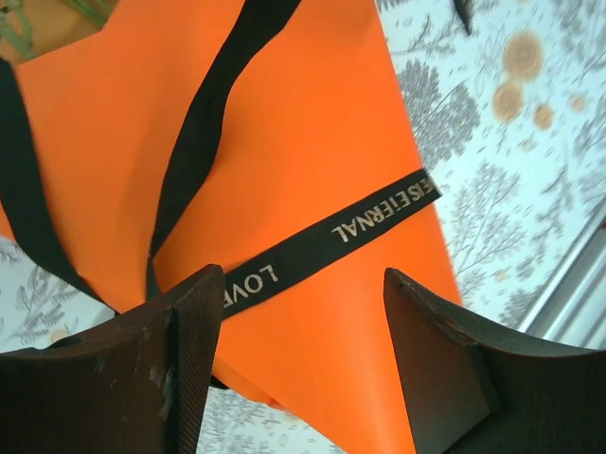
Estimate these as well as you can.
**Question:** delta depth point x=459, y=86 vs point x=344, y=31?
Options: 2.4 inches | 1.5 inches
**Answer:** 2.4 inches

**Question:** Tell me the distance from the viewpoint to point x=165, y=250.
Options: 8.7 inches | 3.0 inches | 5.1 inches
**Answer:** 8.7 inches

**Question:** Let me check the distance from point x=151, y=71 to point x=459, y=86.
Options: 9.5 inches | 4.4 inches | 2.1 inches | 20.2 inches
**Answer:** 9.5 inches

**Question:** How far is point x=84, y=83 from point x=165, y=250?
Options: 4.2 inches | 9.0 inches
**Answer:** 4.2 inches

**Question:** What is the depth value of point x=305, y=94?
Options: 1.0 inches | 2.1 inches | 4.3 inches | 9.1 inches
**Answer:** 9.1 inches

**Question:** Find the distance between point x=291, y=358 and the camera.
Options: 8.5 inches | 18.7 inches
**Answer:** 8.5 inches

**Question:** What's the camera's distance to point x=151, y=71?
Options: 32.9 inches | 16.8 inches | 8.6 inches | 64.5 inches
**Answer:** 8.6 inches

**Question:** is point x=84, y=83 closer than 20 inches to the camera
Options: Yes | No
**Answer:** Yes

